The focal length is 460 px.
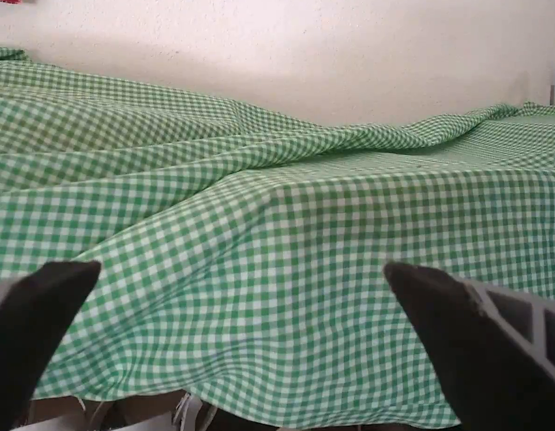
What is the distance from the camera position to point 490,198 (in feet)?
0.75

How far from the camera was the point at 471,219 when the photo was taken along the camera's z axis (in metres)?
0.23

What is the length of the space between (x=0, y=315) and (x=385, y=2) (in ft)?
1.89

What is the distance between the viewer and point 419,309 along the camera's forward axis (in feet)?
0.34

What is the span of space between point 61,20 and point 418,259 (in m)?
0.43

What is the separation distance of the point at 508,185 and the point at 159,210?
0.17 meters

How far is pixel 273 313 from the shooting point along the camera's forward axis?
19.6 centimetres

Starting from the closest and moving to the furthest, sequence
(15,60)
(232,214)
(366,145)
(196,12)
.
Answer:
1. (232,214)
2. (366,145)
3. (15,60)
4. (196,12)

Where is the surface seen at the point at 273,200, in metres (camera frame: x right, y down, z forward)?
(-0.001, -0.006, 0.195)

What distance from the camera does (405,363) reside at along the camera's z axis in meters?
0.23

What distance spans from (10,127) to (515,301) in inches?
9.09

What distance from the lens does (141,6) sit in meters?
0.46

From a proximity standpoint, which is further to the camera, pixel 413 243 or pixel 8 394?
pixel 413 243

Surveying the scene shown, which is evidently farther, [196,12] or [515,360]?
[196,12]

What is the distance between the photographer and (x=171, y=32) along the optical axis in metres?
0.48

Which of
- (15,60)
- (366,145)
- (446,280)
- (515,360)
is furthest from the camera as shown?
(15,60)

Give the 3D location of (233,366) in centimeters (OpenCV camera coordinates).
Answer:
(-1.9, 6.8, 20.8)

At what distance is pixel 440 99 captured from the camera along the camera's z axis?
0.60m

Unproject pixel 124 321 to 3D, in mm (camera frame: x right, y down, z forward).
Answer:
(-61, 44, 185)

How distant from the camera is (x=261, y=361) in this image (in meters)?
0.20

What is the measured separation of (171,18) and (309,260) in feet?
1.26

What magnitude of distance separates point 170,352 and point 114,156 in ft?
0.31

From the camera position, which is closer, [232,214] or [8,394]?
[8,394]
